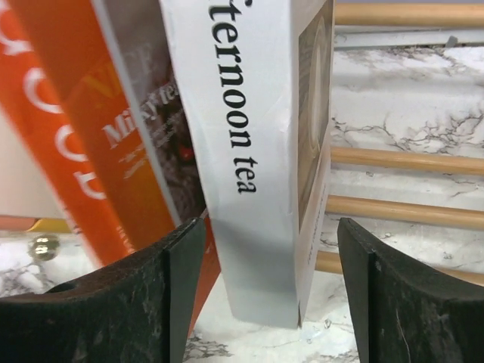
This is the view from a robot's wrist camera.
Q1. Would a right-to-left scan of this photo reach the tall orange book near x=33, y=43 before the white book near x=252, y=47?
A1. no

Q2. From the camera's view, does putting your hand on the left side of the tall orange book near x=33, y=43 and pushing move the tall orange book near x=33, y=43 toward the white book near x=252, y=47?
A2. yes

